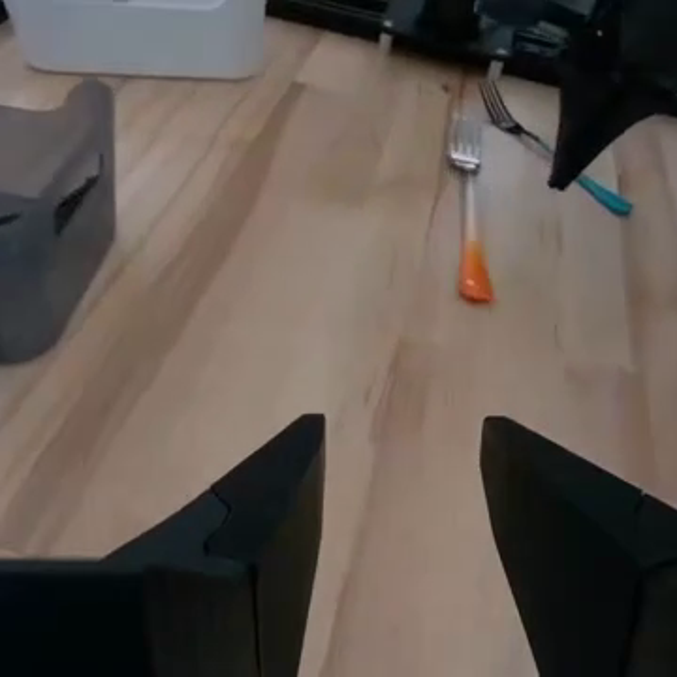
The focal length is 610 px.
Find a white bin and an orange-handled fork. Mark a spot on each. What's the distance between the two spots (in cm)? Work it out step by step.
White bin: pixel (172, 38), depth ≈ 45.7 cm
Orange-handled fork: pixel (469, 128), depth ≈ 50.0 cm
Difference across the image ≈ 23.8 cm
Depth difference = 50.0 − 45.7 = 4.3 cm
Straight-line distance = √(difference across the image² + depth difference²) = √(23.8² + 4.3²) = 24.2 cm
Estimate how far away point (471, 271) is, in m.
0.375
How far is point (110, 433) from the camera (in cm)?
27.2
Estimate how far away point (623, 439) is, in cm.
31.2
